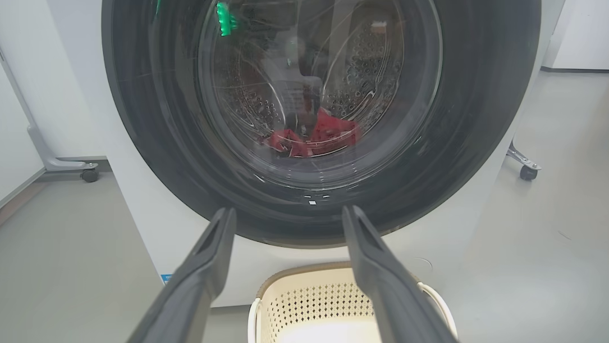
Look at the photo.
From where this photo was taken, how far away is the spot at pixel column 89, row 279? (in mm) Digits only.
568
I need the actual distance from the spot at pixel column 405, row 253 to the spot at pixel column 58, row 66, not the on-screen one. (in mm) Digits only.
1020
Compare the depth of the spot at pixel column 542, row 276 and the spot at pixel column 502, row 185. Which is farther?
spot at pixel column 502, row 185
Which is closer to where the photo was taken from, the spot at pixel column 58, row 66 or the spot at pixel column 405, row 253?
spot at pixel column 405, row 253
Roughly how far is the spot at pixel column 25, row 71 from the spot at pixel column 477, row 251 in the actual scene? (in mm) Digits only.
1316
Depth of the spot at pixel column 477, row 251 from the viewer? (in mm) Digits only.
657
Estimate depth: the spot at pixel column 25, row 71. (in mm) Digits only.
721
